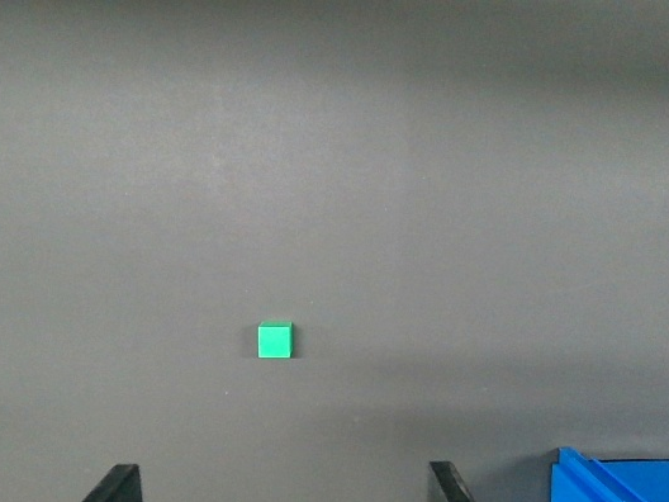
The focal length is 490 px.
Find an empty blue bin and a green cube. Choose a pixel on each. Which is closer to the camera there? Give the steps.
Empty blue bin: at (616, 489), depth ≈ 49.3 cm
Green cube: at (275, 341), depth ≈ 55.2 cm
Comparison: 49.3 < 55.2
Answer: empty blue bin
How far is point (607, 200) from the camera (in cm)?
54.7
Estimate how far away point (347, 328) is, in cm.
57.2
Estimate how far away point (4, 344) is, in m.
0.581
